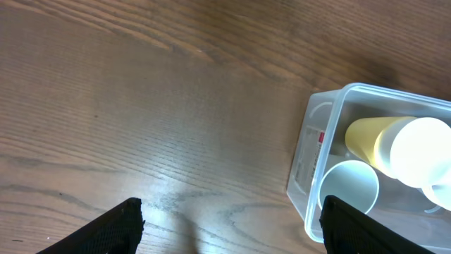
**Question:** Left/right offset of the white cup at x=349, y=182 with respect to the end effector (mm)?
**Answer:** Right by 155 mm.

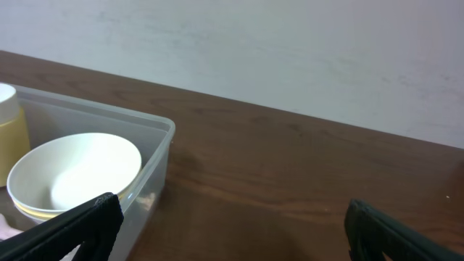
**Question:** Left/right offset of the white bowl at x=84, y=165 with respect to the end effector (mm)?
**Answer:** Left by 169 mm.

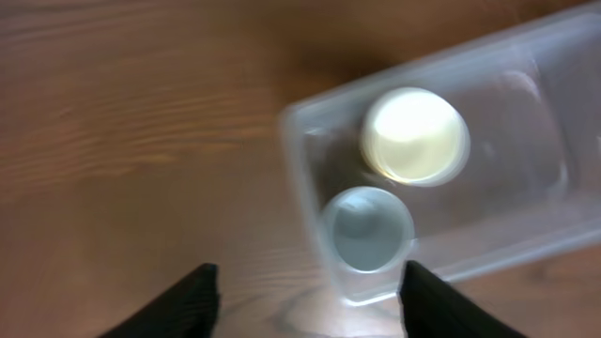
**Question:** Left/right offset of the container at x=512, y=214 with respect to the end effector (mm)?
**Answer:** Right by 244 mm.

